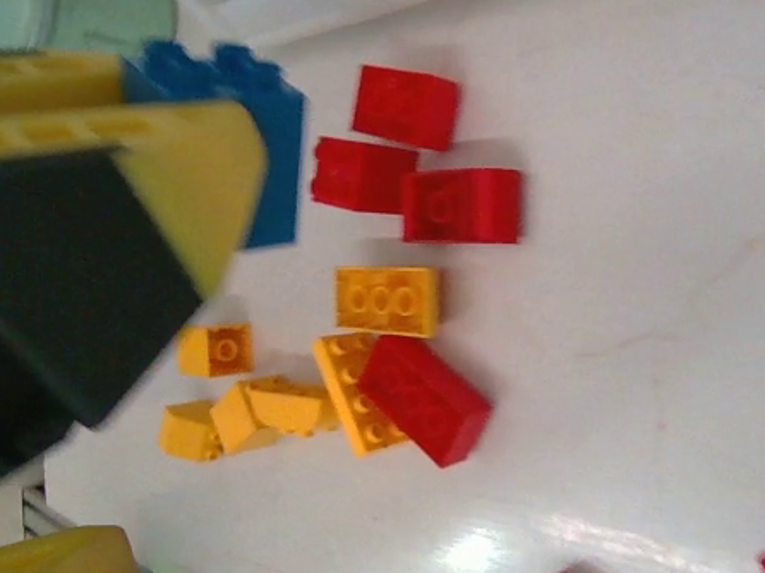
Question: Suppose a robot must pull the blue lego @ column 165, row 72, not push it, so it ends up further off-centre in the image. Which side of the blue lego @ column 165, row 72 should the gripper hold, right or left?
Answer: left

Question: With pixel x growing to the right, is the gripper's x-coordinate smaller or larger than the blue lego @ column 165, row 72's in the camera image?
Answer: larger

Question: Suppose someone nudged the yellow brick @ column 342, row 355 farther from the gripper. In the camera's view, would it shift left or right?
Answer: left

